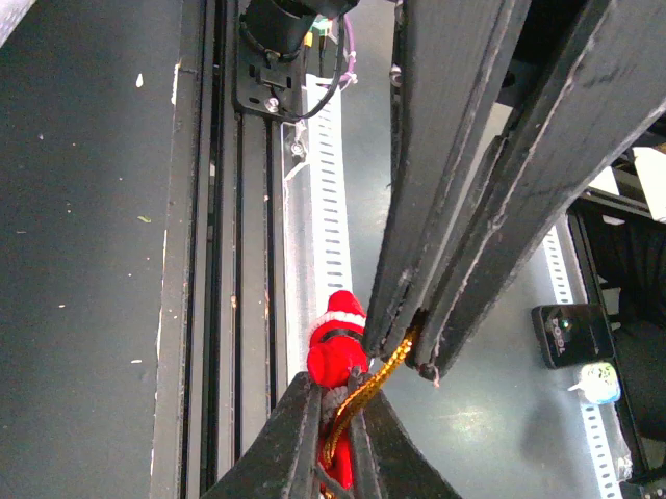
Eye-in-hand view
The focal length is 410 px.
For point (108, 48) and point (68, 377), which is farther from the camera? Point (108, 48)
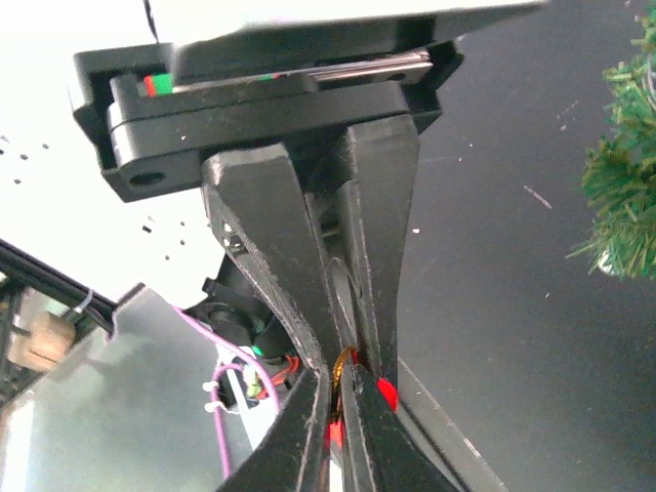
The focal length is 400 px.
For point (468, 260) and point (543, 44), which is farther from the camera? Point (543, 44)
